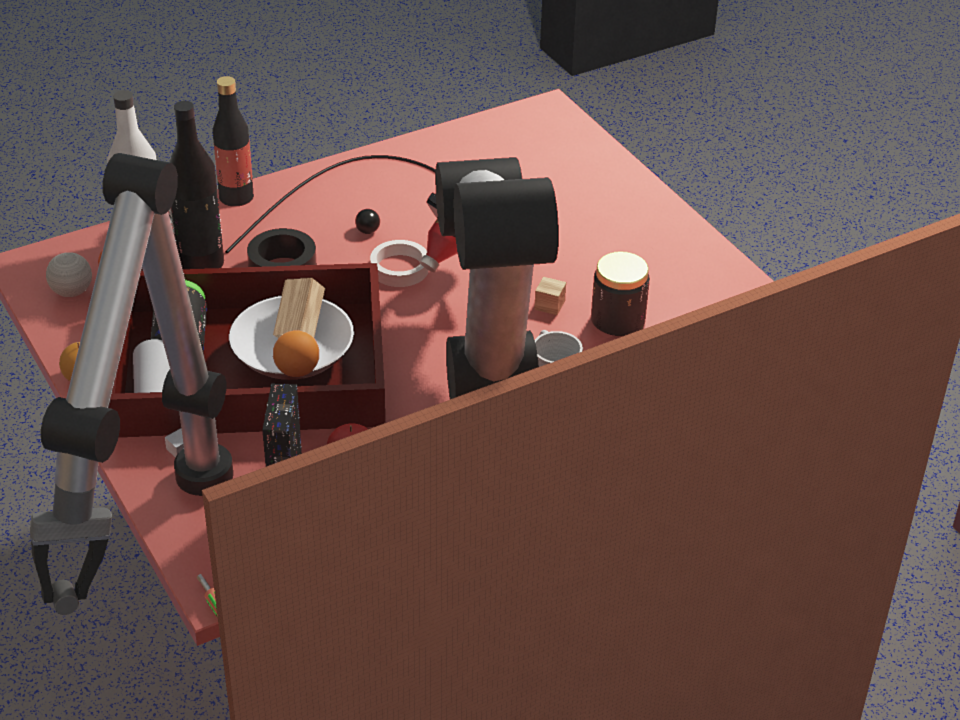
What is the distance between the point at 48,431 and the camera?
1935 mm

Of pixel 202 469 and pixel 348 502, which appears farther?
pixel 202 469

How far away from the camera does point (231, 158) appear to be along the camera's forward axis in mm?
2885

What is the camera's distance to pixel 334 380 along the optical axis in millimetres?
2608

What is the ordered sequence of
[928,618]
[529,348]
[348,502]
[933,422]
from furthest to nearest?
[928,618] → [933,422] → [529,348] → [348,502]

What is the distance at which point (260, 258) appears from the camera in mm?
2761

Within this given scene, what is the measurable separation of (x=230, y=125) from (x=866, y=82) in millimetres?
2633

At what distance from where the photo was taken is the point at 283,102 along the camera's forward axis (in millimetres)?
4820

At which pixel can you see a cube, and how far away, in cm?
[550,295], 272.0 cm

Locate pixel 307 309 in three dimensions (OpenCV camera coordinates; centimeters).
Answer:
(-26.3, -7.7, 262.2)

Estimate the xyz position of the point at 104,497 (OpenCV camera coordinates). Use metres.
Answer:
(-0.794, 0.291, 3.633)

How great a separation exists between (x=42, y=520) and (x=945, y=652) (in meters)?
2.001

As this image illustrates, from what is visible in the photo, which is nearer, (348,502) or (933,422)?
(348,502)

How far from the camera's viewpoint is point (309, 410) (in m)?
2.503

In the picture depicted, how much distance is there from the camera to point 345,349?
101.91 inches

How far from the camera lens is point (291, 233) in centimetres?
281.4

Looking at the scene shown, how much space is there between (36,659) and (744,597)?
1.457 m

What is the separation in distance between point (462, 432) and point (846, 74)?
328.2 centimetres
